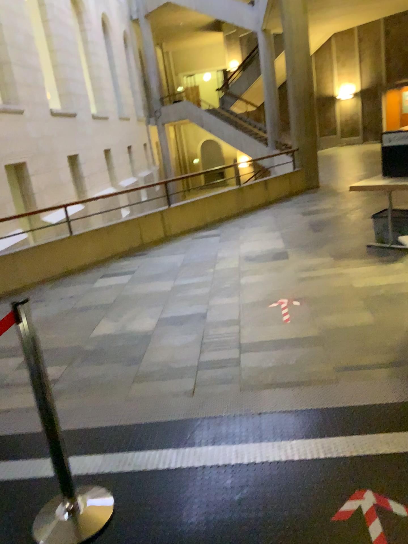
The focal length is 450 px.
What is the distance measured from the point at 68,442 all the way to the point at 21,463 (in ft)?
0.85

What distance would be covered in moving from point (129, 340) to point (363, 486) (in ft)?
7.78

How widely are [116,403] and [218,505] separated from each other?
1144mm

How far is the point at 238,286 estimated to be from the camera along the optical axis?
4.63 meters

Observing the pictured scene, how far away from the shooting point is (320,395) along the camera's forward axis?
8.71ft

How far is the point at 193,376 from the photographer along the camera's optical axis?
3.11 meters

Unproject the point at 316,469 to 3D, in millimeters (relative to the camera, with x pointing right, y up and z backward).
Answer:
(516, -924, -2053)

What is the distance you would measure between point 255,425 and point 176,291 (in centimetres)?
249

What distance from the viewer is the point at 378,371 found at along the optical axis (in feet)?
9.18

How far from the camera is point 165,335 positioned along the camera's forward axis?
151 inches

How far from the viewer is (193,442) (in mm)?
2389

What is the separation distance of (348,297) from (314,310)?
1.25 feet

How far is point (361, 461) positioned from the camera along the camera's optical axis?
2.06 m

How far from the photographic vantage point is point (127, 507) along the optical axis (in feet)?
6.48

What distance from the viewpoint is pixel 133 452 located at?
234 centimetres

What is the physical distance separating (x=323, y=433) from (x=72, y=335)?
102 inches

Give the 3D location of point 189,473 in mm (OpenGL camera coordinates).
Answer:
(-66, -987, -2148)

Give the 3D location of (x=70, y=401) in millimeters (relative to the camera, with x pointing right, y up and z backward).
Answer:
(-868, -885, -2953)

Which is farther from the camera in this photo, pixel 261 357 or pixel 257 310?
pixel 257 310
